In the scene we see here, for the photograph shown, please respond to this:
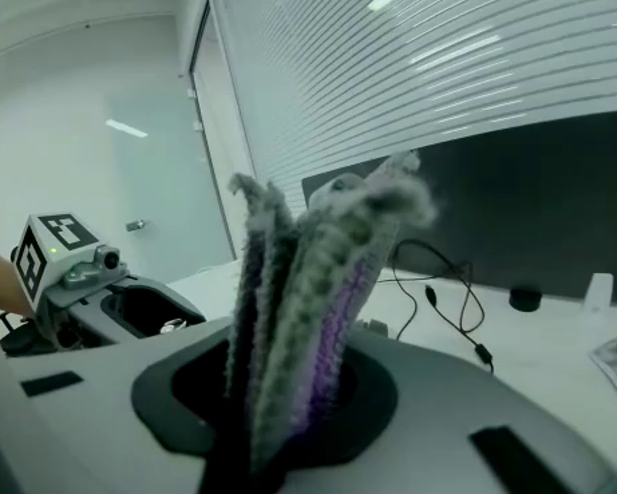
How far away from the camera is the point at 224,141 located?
153.9 cm

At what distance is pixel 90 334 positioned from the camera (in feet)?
0.301

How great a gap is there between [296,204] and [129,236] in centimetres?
162.2

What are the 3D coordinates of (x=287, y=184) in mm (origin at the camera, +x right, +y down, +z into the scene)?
(-76, -237, 735)

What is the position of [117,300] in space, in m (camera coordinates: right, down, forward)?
(-0.175, 0.058, 0.138)

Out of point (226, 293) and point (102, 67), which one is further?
point (102, 67)

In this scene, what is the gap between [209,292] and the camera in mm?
545

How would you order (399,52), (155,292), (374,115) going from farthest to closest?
(374,115) > (399,52) > (155,292)

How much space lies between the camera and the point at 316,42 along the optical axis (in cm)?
39.3

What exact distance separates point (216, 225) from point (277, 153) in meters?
1.209

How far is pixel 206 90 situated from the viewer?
4.344 ft

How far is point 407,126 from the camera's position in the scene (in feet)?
1.171

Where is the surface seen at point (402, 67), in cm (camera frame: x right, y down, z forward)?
(20.5, -33.9, 30.2)

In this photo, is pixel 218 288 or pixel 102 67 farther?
pixel 102 67

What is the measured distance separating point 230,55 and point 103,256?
3.705 ft

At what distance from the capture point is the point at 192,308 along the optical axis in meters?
0.184

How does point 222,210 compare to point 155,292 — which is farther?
point 222,210

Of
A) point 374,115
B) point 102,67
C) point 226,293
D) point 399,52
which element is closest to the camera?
point 399,52

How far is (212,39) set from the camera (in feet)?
3.108

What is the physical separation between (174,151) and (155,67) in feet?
3.095

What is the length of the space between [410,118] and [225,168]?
1.633m

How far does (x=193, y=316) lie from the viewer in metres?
0.176

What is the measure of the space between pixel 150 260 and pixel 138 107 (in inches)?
56.23
